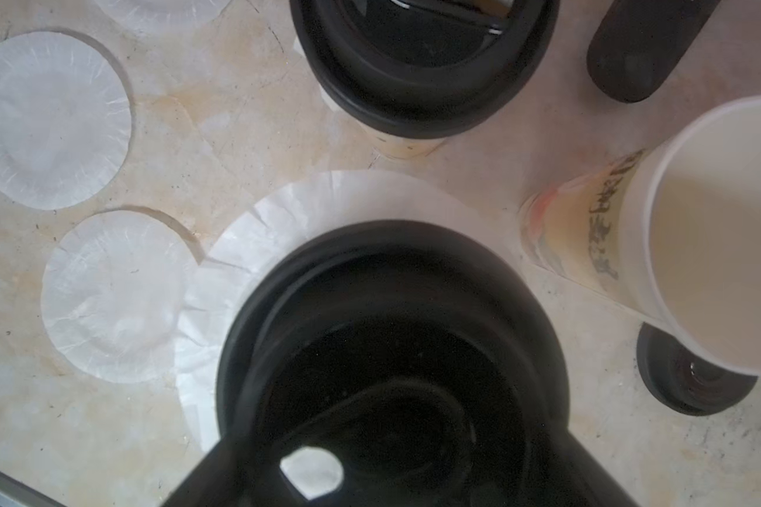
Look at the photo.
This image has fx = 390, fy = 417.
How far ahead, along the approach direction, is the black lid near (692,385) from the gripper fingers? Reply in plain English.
Around 15.2cm to go.
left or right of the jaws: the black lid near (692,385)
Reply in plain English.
For the black lid near (692,385), it's right.
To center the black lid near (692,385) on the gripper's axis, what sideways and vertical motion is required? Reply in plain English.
Move the gripper 22.1cm to the right and 13.4cm down.
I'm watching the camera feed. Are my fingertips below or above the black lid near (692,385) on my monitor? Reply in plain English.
The fingertips appear below the black lid near (692,385) in the frame.
